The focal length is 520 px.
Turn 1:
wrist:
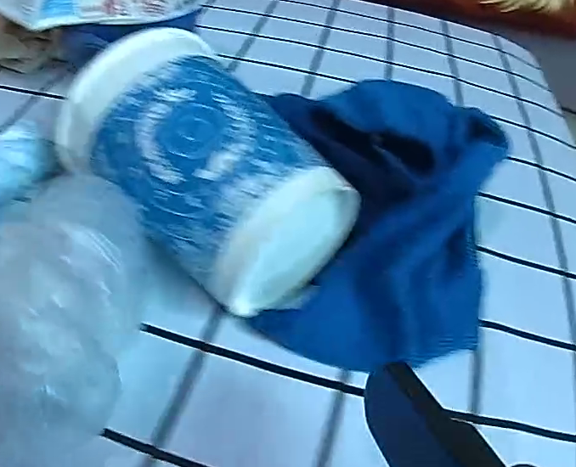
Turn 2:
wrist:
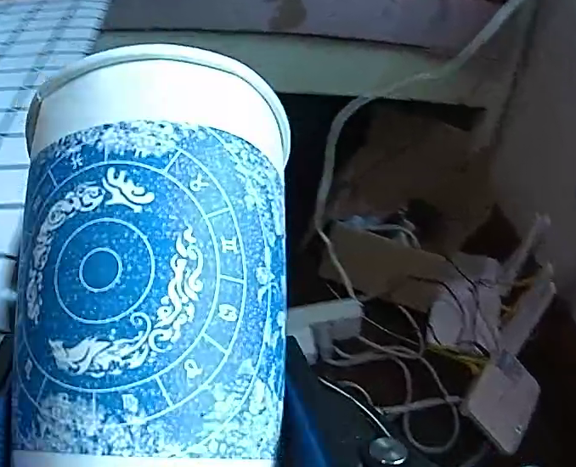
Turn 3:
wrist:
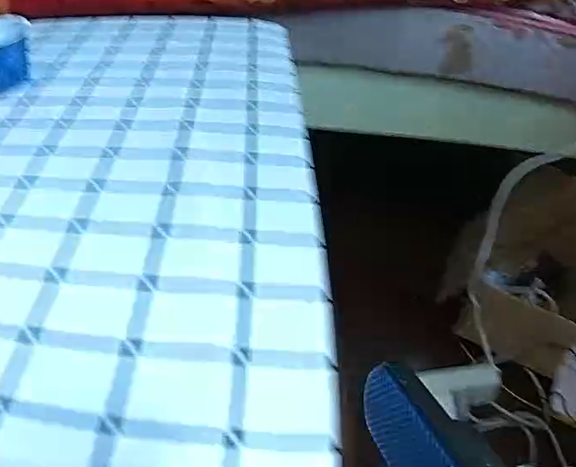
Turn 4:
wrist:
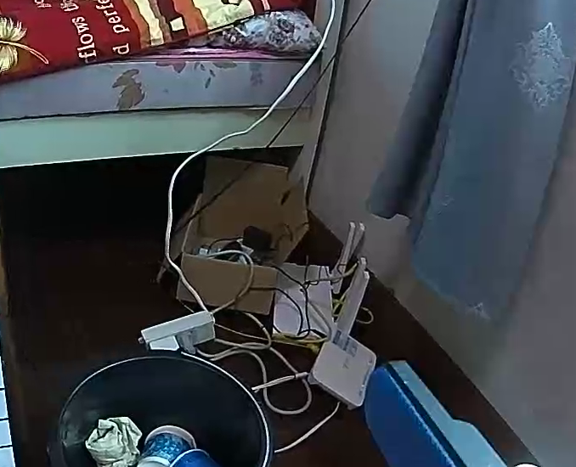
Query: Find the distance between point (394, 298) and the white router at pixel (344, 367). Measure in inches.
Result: 8.6 inches
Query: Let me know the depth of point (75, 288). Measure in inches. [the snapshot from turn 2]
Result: 3.2 inches
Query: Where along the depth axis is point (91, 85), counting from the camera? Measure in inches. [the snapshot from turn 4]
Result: 33.8 inches
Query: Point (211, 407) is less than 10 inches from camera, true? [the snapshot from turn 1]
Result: yes
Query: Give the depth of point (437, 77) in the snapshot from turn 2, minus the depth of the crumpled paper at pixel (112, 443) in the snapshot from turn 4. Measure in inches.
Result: 8.7 inches
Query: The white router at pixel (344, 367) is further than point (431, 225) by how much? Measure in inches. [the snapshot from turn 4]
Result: 7.9 inches
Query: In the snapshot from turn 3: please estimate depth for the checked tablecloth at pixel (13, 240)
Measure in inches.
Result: 9.7 inches
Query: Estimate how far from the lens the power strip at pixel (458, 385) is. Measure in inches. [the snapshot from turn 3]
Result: 26.7 inches
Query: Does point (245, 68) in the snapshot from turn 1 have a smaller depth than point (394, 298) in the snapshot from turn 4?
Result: yes
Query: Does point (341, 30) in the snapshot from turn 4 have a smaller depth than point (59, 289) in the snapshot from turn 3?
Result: no
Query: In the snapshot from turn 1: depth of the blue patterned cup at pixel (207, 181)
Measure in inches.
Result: 5.6 inches
